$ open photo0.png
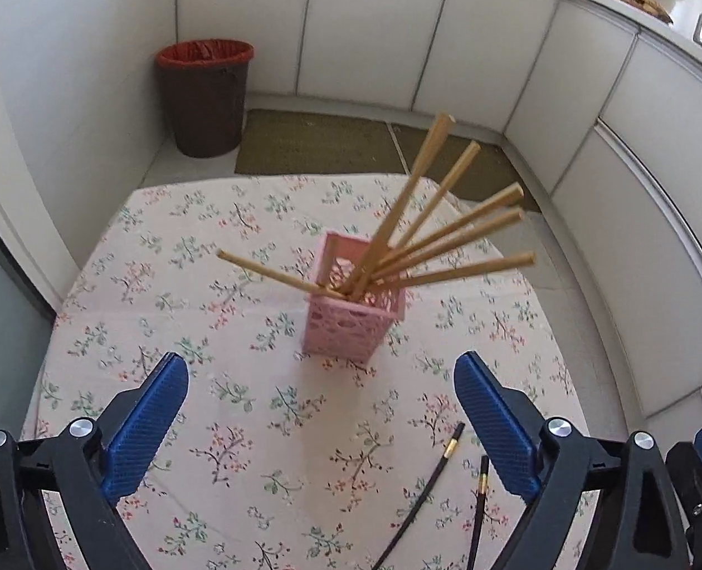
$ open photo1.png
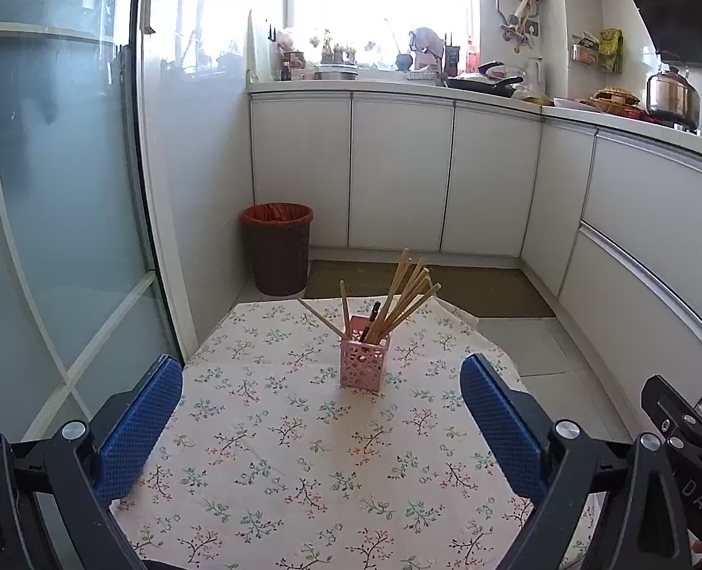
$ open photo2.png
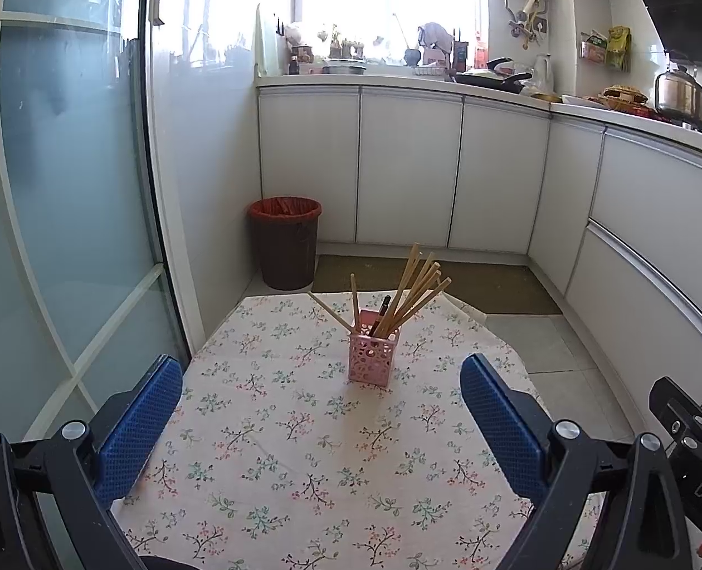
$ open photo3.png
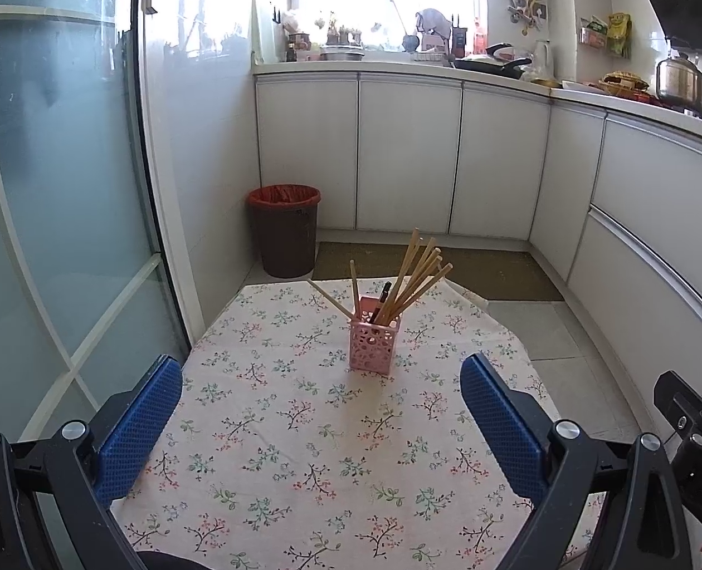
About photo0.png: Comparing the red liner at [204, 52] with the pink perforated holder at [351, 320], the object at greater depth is the red liner.
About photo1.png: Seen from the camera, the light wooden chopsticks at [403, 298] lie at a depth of 48.8 centimetres.
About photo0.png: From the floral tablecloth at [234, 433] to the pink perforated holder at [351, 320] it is 14.6 centimetres.
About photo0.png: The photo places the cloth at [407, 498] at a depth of 26.7 centimetres.
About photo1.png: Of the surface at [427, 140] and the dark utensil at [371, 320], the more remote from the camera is the surface at [427, 140].
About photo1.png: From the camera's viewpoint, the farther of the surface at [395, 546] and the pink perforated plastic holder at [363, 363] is the pink perforated plastic holder at [363, 363].
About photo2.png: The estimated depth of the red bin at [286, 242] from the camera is 117.0 centimetres.
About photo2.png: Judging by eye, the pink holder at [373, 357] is 52.7 centimetres from the camera.
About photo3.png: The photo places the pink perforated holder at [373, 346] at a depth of 52.6 centimetres.
